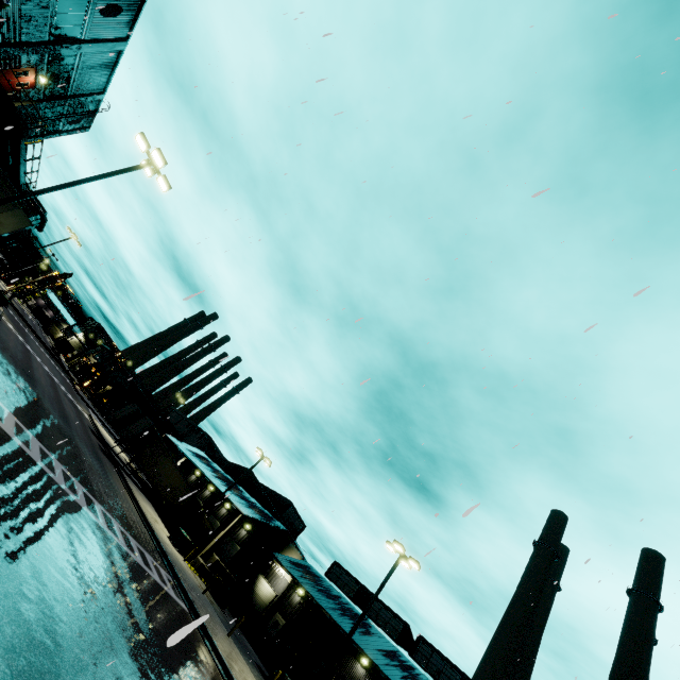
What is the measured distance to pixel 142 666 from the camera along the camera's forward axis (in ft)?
28.4

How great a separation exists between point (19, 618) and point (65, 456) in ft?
46.2

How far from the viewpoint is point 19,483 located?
385 inches

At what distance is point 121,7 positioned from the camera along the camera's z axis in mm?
18094

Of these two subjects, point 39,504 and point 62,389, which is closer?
point 39,504

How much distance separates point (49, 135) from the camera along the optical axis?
3070 cm

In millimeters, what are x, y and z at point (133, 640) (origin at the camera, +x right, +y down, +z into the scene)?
(-5622, 8166, 9250)

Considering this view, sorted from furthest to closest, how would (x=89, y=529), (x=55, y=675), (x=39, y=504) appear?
(x=89, y=529) > (x=39, y=504) > (x=55, y=675)

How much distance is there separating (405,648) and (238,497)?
22078 millimetres

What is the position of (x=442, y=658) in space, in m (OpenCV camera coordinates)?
(9.16, 28.43, 30.38)

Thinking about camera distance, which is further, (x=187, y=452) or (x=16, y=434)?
(x=187, y=452)

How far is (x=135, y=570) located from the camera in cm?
1411

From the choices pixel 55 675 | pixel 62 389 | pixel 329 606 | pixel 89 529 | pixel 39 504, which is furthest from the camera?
pixel 62 389

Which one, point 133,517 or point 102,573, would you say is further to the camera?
point 133,517

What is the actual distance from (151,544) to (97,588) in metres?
13.8

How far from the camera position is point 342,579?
1535 inches

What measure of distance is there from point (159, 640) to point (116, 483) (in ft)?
59.5

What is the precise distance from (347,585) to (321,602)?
10411 millimetres

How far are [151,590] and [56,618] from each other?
29.6 feet

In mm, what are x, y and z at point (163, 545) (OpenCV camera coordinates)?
(-11634, 13520, 22359)

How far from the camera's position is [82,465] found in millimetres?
19156

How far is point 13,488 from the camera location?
9.21 meters

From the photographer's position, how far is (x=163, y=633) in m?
11.7
